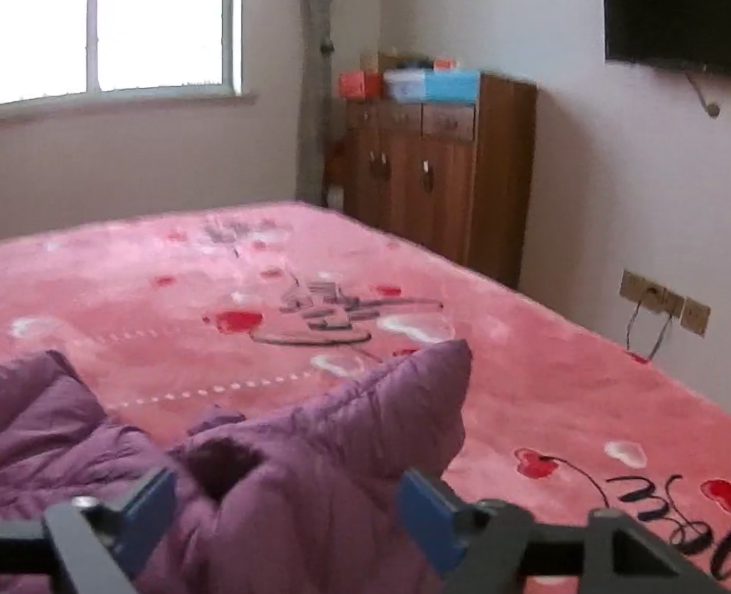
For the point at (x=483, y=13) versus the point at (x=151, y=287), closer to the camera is the point at (x=151, y=287).
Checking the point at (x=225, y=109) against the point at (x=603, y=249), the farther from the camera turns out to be the point at (x=225, y=109).
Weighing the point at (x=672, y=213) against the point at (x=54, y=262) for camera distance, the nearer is the point at (x=54, y=262).
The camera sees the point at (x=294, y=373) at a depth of 55 centimetres.
